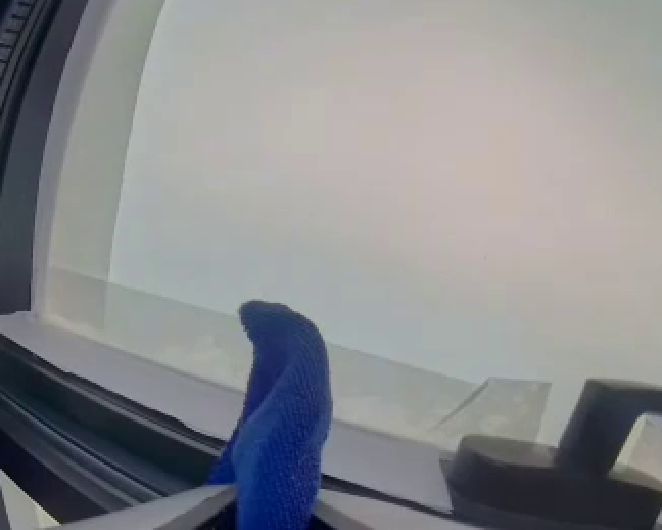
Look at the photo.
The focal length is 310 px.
### The spot at pixel [213, 463]: how much farther than the blue cloth at [278, 440]?
About 2.2 cm further away.

### The spot at pixel [311, 271]: how much farther than the spot at pixel [534, 455]?
About 5.3 cm further away.

### The spot at pixel [48, 265]: how much farther than the spot at pixel [411, 191]?
About 4.0 cm further away.

### How far back from the lens is the spot at pixel [105, 465]?
Maybe 9.2 cm.

